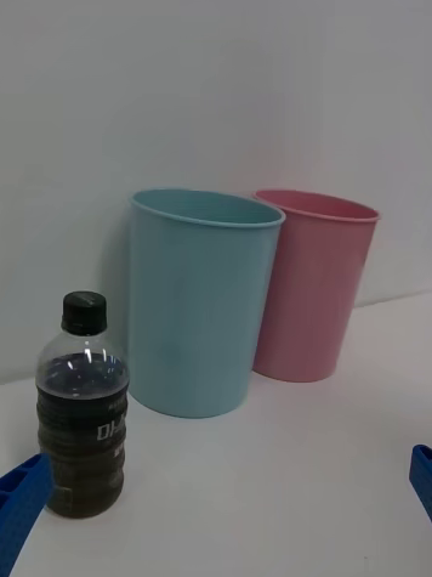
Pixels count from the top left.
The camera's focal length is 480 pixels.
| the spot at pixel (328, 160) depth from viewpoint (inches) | 28 |
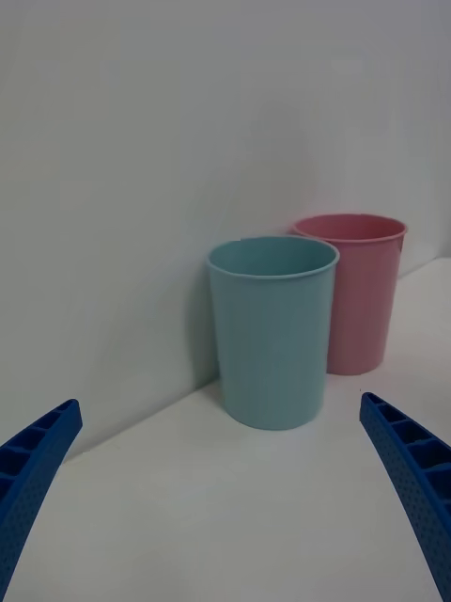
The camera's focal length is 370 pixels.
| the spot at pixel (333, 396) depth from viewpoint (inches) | 21 |
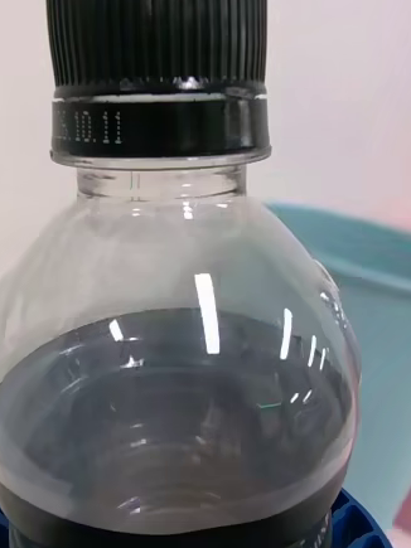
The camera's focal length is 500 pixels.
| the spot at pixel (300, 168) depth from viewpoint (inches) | 15 |
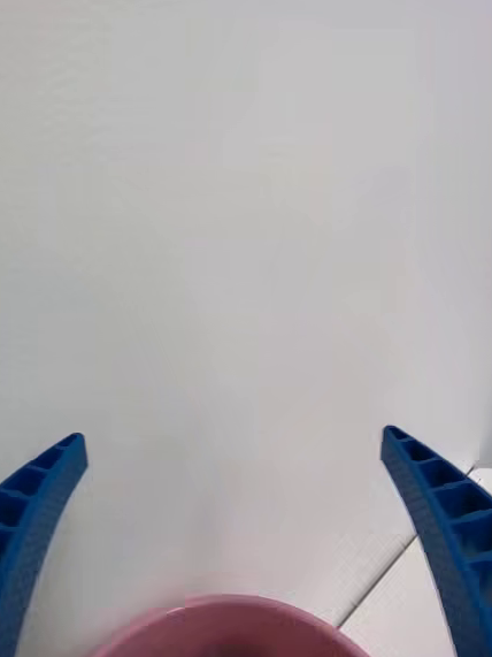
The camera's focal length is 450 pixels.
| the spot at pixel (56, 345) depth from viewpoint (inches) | 6 |
